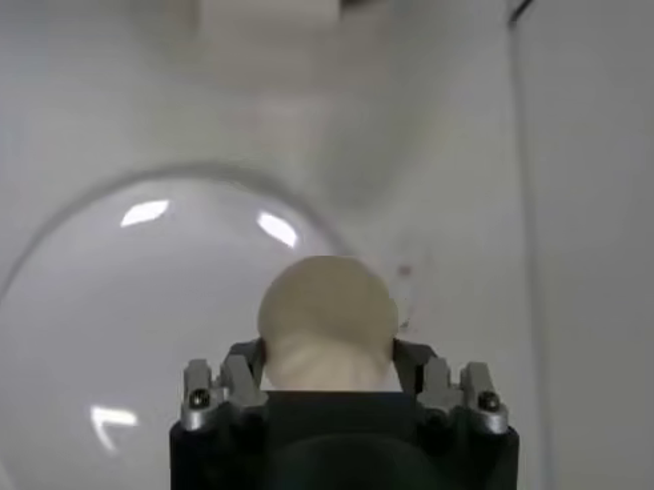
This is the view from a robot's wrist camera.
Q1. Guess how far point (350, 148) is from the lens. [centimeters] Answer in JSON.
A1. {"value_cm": 45}

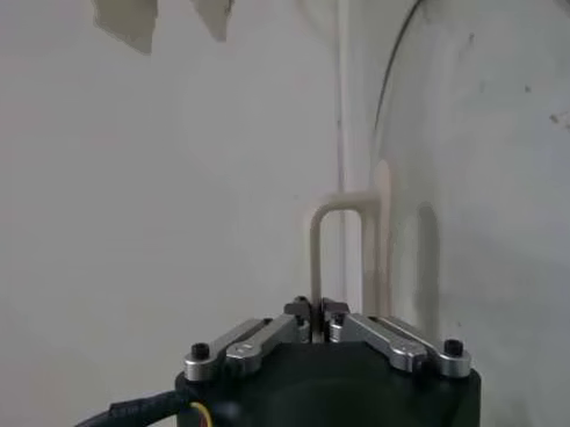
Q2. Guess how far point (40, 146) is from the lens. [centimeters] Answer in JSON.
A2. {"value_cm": 57}

